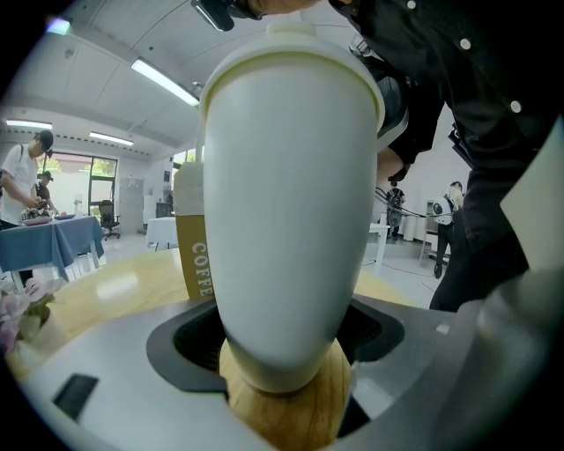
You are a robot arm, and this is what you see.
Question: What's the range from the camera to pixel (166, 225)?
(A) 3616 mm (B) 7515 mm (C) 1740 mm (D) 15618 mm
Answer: C

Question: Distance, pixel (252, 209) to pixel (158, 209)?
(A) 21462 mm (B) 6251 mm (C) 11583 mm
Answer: B

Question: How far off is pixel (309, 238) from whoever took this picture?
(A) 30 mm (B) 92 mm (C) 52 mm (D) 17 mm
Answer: C

